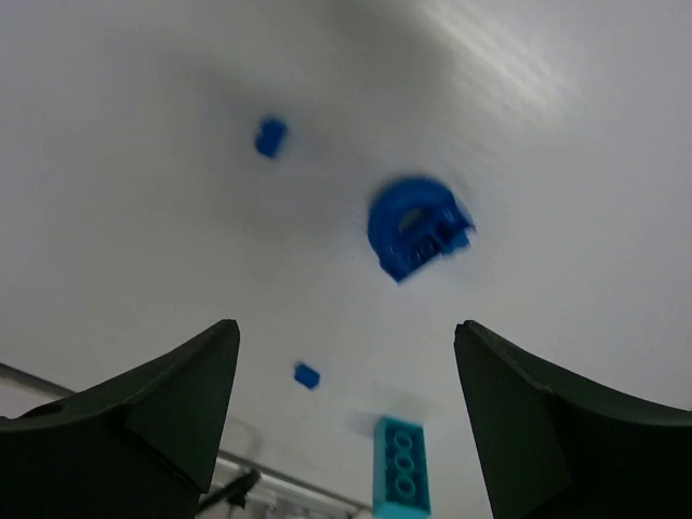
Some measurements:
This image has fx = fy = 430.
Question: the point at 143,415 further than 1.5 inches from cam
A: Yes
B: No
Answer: A: Yes

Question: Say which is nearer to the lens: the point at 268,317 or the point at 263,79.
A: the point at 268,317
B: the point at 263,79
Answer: B: the point at 263,79

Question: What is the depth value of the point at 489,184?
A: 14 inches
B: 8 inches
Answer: B: 8 inches

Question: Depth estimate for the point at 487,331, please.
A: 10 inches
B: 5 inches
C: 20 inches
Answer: B: 5 inches

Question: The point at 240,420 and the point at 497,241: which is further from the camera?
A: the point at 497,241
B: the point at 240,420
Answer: B: the point at 240,420

